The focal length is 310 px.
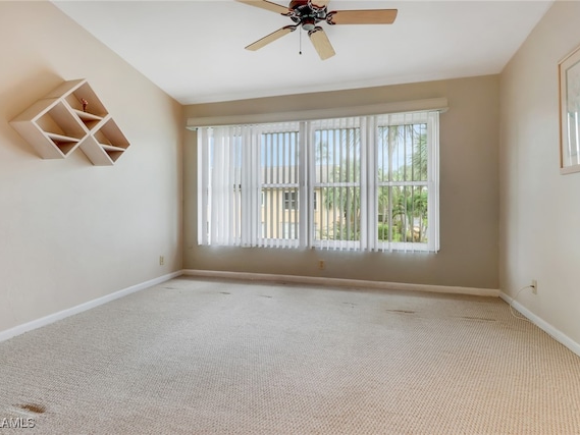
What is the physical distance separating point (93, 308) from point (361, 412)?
9.10 feet

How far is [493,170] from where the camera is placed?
11.4 ft

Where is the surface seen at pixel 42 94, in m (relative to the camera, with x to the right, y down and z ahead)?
(-2.06, -1.03, 2.56)

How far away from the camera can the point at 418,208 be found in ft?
12.0

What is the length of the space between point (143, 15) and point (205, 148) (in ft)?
6.10

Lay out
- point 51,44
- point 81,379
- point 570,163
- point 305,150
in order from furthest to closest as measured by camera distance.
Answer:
point 305,150, point 51,44, point 570,163, point 81,379

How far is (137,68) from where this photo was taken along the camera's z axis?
358cm

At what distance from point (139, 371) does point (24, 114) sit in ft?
6.83

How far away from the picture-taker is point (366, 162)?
380 centimetres

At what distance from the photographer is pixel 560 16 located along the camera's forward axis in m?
2.27

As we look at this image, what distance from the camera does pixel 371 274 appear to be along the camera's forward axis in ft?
12.7

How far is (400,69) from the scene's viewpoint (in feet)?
11.3

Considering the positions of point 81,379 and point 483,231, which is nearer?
point 81,379

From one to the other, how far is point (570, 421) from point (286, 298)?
2.37 m

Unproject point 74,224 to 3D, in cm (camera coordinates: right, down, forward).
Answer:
(-202, 7, 289)

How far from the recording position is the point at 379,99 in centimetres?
376

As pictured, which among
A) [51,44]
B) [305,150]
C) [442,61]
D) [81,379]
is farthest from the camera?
[305,150]

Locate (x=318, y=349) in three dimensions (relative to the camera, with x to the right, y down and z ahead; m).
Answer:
(0.20, 0.93, 2.15)

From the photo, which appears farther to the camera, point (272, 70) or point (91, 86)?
point (272, 70)

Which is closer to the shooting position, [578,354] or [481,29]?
[578,354]

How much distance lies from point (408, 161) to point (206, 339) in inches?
115

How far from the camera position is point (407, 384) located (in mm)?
1719

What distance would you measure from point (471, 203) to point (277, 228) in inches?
93.5
